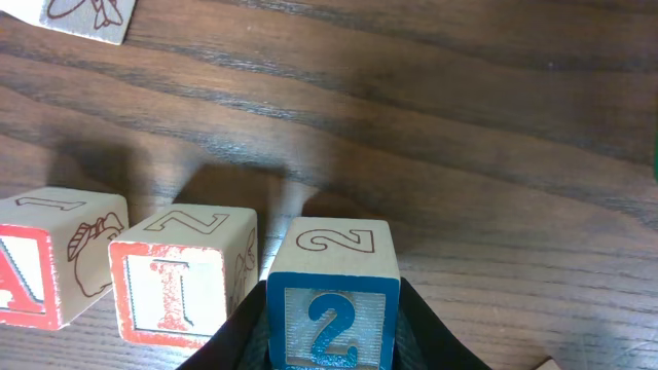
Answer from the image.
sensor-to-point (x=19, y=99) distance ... 10.5 cm
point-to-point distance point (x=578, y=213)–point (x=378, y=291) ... 7.2 cm
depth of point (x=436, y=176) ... 10.1 cm
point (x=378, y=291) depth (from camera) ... 7.5 cm
